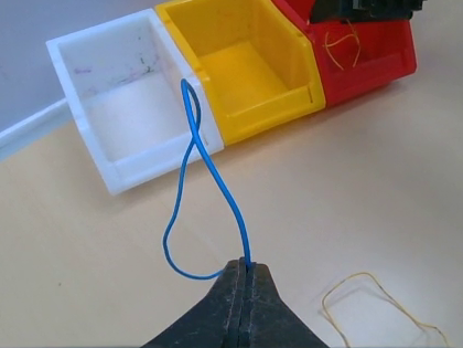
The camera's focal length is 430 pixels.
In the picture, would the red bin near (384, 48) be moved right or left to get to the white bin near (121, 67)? Left
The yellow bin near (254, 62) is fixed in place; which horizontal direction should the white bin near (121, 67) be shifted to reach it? Right
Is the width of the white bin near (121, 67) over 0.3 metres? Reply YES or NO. NO
